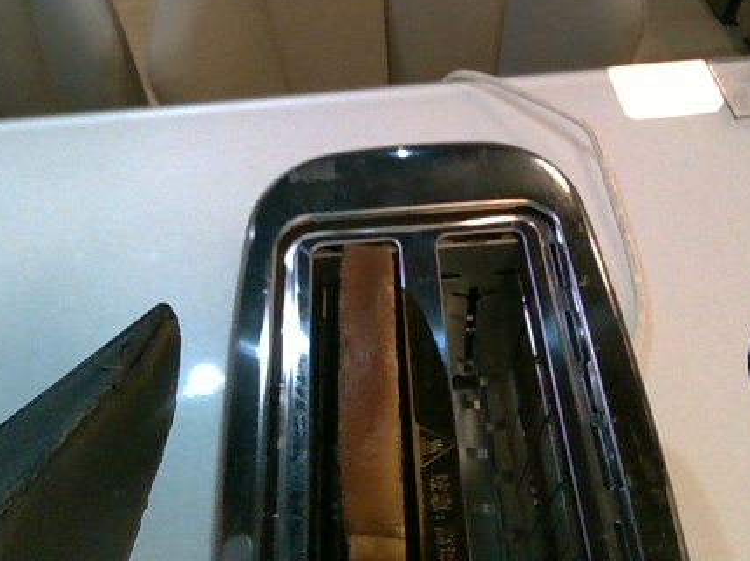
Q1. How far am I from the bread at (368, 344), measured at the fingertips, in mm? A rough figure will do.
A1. 137 millimeters

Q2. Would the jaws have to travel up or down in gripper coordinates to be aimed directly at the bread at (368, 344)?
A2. down

